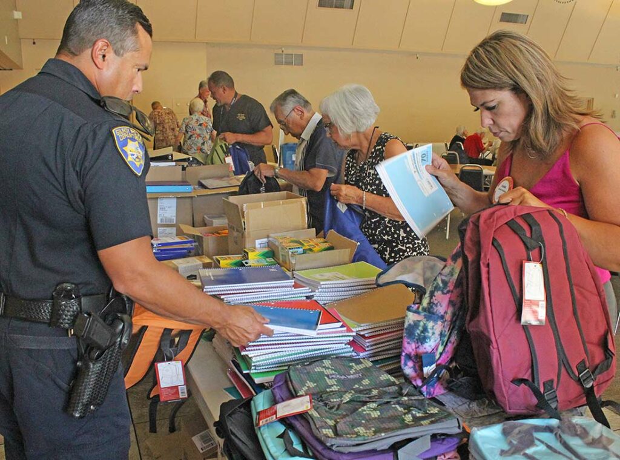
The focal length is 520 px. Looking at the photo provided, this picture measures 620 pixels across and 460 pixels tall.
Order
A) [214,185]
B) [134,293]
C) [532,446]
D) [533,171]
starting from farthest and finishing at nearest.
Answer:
[214,185]
[533,171]
[134,293]
[532,446]

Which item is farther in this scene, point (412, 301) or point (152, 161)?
point (152, 161)

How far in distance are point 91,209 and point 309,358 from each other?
0.64m

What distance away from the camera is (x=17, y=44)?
912 centimetres

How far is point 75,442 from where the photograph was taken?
1255 mm

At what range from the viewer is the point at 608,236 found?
3.93 feet

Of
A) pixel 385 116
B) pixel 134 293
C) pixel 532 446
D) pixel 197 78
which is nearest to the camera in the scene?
pixel 532 446

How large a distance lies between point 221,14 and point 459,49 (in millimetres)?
5931

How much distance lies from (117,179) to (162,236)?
6.29ft

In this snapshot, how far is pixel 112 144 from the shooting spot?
3.58 feet

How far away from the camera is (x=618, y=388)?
2.81 meters

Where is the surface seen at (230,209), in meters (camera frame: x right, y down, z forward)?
(-0.36, -0.09, 2.36)

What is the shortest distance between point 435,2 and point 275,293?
11564 mm

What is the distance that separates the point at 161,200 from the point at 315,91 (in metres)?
9.50

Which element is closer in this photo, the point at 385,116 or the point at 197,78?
the point at 197,78

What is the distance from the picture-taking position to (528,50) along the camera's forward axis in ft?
4.21

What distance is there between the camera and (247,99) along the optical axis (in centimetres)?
475

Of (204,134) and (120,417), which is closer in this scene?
(120,417)

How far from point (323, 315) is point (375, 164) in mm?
1083

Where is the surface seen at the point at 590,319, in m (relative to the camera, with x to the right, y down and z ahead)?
(0.59, 0.19, 1.10)

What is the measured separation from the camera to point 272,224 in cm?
227

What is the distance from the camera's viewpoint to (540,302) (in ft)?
3.41

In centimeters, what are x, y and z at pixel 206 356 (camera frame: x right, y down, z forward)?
(-32, 40, 164)
